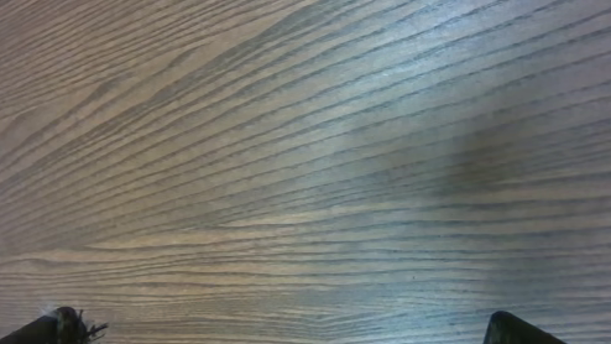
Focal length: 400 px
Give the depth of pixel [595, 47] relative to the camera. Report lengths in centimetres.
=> About 19.6 cm from the camera.
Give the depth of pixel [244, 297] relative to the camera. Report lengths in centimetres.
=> About 29.0 cm from the camera.
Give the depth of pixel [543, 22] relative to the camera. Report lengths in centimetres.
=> About 20.1 cm from the camera.
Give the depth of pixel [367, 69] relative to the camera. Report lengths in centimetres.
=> About 23.2 cm from the camera.
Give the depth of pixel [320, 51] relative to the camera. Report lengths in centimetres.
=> About 23.9 cm from the camera.
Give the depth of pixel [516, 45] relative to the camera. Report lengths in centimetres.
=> About 20.6 cm from the camera.
